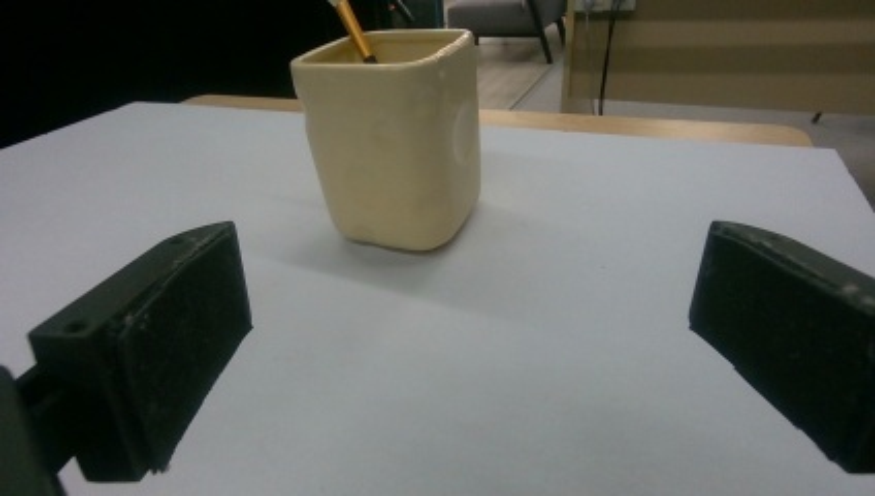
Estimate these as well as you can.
**Please check if the cream square cup's width goes beyond 2 inches.
Options: Yes | No**
Yes

**Is it the thin brown stick or the cream square cup that's closer to the camera?
Options: the thin brown stick | the cream square cup**
the cream square cup

